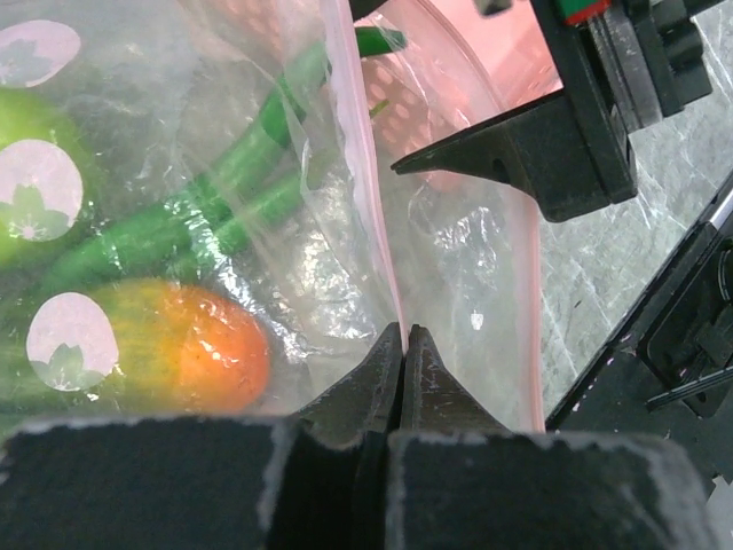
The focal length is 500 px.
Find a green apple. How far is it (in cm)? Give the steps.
Location: (23, 171)
Endpoints: (24, 89), (24, 264)
Size in pixels = 264 − 89 = 175 px
Real size ≈ 8.0 cm
Distance = focal length × real size / size in pixels = 500 × 8.0 / 175 = 22.9 cm
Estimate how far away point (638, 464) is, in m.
0.03
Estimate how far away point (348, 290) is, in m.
0.25
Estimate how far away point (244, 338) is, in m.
0.23
